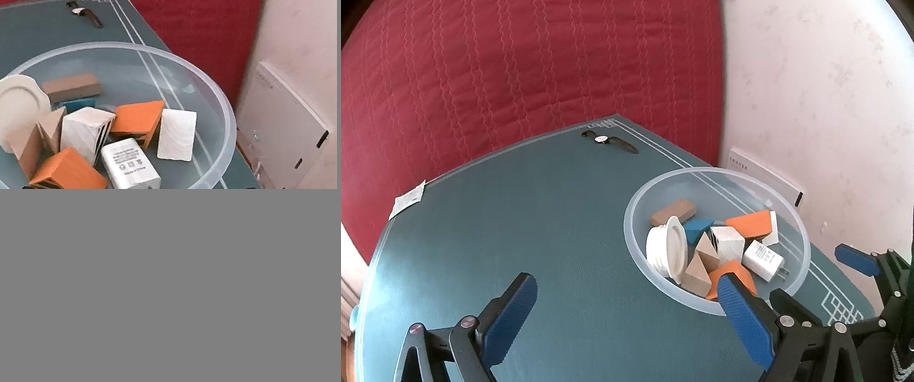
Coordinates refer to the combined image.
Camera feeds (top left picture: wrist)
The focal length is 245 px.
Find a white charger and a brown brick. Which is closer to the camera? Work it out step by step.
White charger: pixel (132, 169), depth ≈ 16.6 cm
Brown brick: pixel (72, 86), depth ≈ 24.7 cm
Comparison: 16.6 < 24.7
Closer: white charger
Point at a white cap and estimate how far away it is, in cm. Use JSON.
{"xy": [15, 111], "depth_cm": 18.4}
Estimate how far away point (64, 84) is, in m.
0.249
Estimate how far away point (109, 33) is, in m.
0.393
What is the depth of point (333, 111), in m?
0.514
